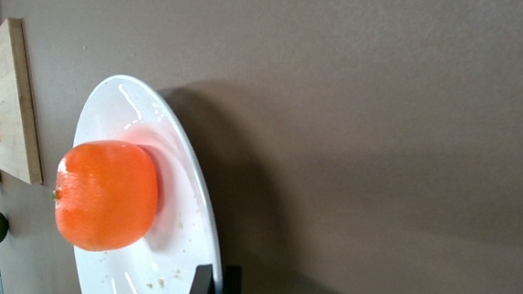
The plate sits 257 millimeters from the camera.
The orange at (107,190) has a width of 59 millimeters.
